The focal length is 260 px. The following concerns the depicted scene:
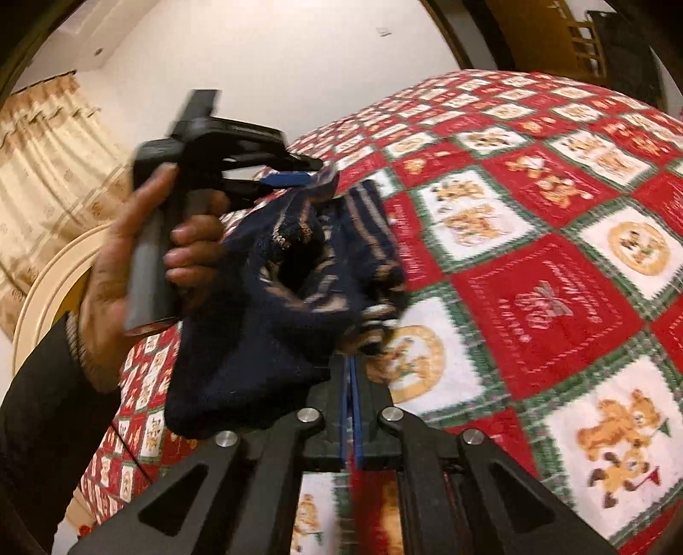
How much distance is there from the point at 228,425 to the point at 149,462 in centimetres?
19.4

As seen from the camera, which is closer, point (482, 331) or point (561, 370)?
point (561, 370)

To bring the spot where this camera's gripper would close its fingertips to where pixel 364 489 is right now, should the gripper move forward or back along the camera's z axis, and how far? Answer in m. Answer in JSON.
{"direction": "back", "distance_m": 0.020}

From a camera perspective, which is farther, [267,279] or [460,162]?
[460,162]

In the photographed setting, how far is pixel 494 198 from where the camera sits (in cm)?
19.9

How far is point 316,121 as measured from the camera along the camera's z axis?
1.65m

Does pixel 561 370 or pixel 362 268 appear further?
pixel 362 268

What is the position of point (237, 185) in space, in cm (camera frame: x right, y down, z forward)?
(-10.4, -10.6, 22.5)

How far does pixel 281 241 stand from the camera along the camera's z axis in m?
0.17

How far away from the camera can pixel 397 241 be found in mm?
233

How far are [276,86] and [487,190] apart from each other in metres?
1.96

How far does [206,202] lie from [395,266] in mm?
148

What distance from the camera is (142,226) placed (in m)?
0.14

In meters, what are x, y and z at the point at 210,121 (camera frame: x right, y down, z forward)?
(-0.094, -0.121, 0.137)

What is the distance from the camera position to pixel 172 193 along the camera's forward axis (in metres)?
0.15

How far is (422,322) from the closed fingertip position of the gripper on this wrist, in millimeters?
61

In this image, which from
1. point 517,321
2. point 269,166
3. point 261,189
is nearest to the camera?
point 517,321

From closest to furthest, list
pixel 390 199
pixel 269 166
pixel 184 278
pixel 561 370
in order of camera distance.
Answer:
pixel 561 370, pixel 184 278, pixel 269 166, pixel 390 199

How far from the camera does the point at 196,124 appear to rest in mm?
134

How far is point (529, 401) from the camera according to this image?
9.5 cm

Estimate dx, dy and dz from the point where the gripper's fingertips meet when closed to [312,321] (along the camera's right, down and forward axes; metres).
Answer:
(-0.018, -0.022, 0.011)

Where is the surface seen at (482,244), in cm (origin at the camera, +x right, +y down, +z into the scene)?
(10.4, -3.7, 17.6)

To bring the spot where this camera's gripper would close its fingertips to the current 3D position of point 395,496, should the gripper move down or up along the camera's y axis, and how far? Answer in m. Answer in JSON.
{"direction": "down", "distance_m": 0.063}

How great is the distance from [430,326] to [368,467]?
0.11m

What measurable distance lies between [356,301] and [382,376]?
4.8 centimetres

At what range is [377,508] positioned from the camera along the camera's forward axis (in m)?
0.10

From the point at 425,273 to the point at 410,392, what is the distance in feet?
0.30
